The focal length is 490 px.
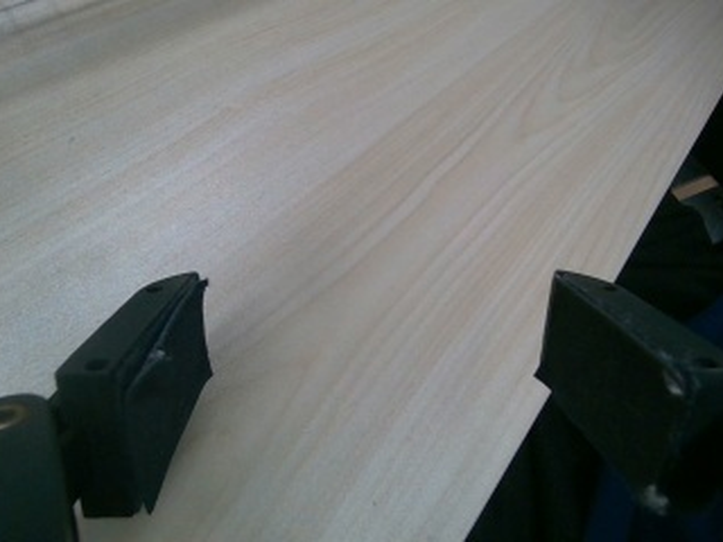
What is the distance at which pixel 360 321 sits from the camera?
5.96 inches

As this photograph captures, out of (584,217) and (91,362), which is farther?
(584,217)

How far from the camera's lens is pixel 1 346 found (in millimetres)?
107

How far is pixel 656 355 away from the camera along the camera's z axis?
7.2cm

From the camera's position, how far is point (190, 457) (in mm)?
118

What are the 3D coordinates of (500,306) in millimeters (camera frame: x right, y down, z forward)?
(49, 13, 179)

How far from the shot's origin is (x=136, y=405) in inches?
2.58

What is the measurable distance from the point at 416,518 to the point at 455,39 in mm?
191

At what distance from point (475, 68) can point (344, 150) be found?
0.284 feet

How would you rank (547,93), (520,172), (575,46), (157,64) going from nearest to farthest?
(157,64) → (520,172) → (547,93) → (575,46)

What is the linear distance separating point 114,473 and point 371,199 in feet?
0.403

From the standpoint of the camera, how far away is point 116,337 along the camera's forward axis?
0.227 ft

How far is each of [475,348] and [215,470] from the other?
3.62 inches

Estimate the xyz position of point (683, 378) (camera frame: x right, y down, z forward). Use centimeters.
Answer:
(4.3, 1.4, 6.8)

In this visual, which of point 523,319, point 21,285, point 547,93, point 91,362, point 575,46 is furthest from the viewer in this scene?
point 575,46

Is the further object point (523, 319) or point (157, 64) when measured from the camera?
point (523, 319)

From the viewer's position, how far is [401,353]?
154mm

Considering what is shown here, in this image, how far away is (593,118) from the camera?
0.803 ft

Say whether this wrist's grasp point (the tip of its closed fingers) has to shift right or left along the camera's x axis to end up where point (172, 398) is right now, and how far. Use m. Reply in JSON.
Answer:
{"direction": "left", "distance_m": 0.033}

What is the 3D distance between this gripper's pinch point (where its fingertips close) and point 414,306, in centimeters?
5.2

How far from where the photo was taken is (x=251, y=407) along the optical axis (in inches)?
5.05

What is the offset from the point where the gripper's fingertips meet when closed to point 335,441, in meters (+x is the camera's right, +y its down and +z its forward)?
(-0.010, 0.041, 0.022)

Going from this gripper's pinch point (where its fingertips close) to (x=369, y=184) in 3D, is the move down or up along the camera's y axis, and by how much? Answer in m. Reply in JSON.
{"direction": "up", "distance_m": 0.037}

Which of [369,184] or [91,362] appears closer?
[91,362]

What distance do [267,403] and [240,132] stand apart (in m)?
0.085

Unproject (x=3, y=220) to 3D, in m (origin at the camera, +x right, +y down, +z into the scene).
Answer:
(-0.090, -0.013, 0.115)

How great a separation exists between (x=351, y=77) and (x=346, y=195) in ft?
0.167
